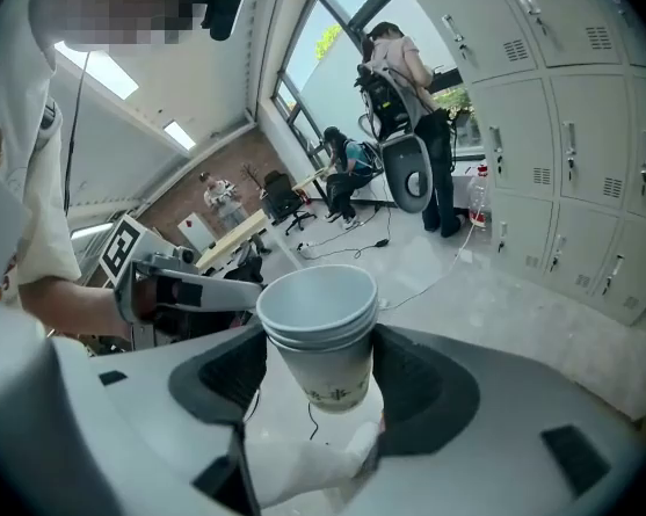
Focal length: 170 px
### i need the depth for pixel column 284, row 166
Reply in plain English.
From where the picture was taken, pixel column 284, row 166 is about 4.3 m away.

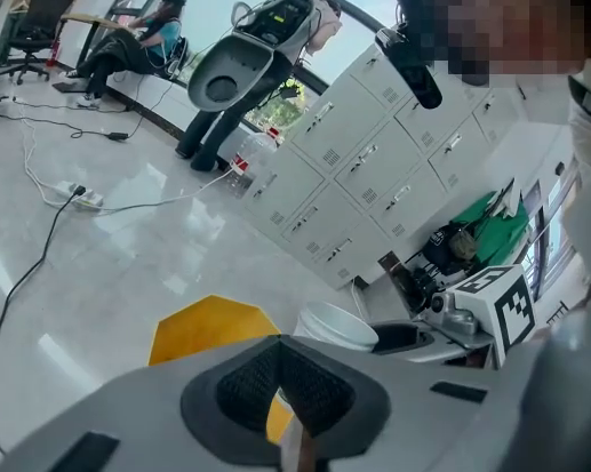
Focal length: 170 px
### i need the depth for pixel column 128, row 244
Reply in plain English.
From where the picture was taken, pixel column 128, row 244 is about 0.4 m away.

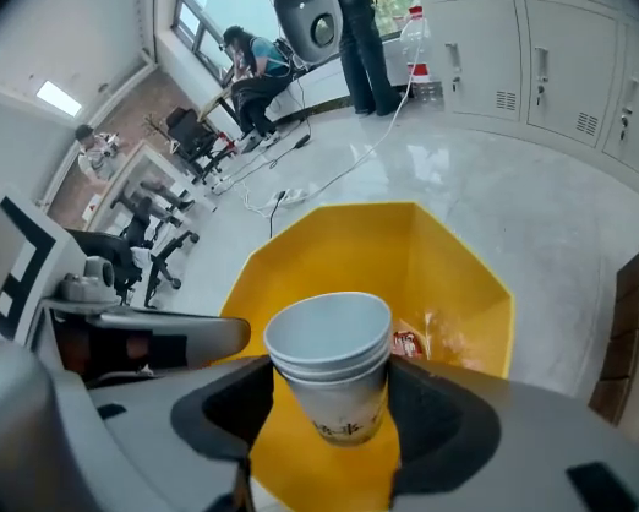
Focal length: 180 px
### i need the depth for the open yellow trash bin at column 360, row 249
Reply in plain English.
From where the picture was taken, the open yellow trash bin at column 360, row 249 is about 0.2 m away.

